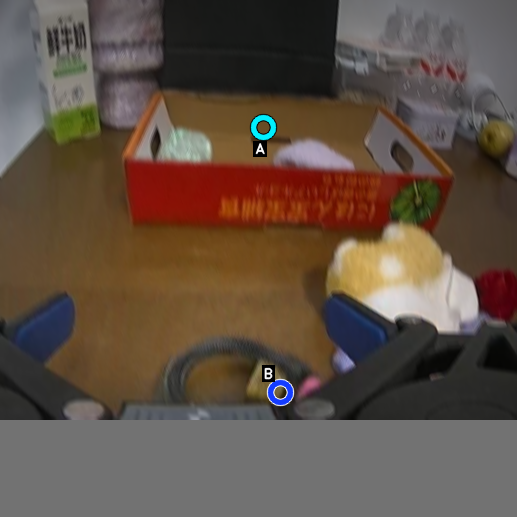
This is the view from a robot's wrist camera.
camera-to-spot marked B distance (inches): 8.7
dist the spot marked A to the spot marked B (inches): 16.1
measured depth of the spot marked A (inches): 22.1
